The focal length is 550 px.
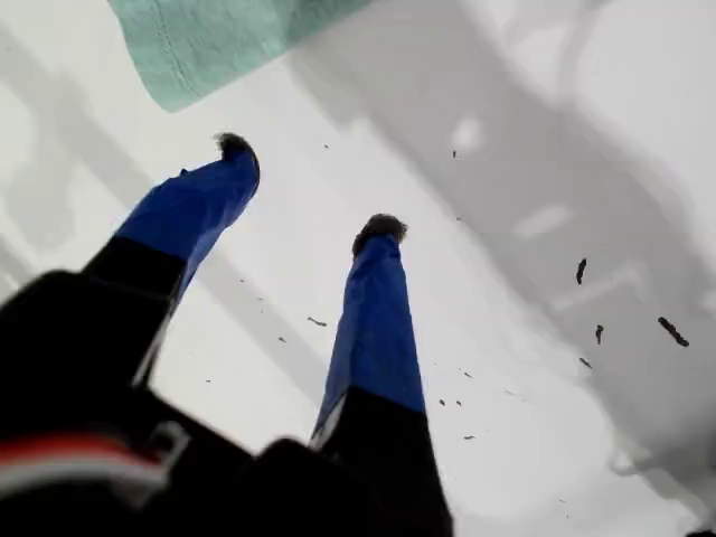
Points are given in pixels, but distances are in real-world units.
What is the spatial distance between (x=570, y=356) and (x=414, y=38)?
145 millimetres

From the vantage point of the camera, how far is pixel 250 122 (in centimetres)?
23.6

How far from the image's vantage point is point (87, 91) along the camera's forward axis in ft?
0.847

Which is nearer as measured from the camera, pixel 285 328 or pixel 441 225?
pixel 441 225

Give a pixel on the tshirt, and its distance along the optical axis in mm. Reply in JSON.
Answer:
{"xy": [213, 38], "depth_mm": 220}

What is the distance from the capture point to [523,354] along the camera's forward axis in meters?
0.247

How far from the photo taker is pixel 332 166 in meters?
0.233

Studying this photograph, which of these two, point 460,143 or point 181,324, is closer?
point 460,143

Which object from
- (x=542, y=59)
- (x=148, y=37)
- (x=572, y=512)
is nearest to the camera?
(x=542, y=59)

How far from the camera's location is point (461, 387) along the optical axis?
27.4 centimetres

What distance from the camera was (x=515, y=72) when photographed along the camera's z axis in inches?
7.26

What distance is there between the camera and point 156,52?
232 millimetres

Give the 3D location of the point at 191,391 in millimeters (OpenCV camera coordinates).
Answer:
(-110, 83, 374)

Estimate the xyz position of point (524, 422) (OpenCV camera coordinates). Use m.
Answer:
(0.083, 0.075, 0.270)

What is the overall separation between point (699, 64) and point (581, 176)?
0.154 feet

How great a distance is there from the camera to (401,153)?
0.713 ft

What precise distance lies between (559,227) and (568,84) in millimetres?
53

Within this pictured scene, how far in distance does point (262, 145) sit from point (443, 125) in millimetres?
82
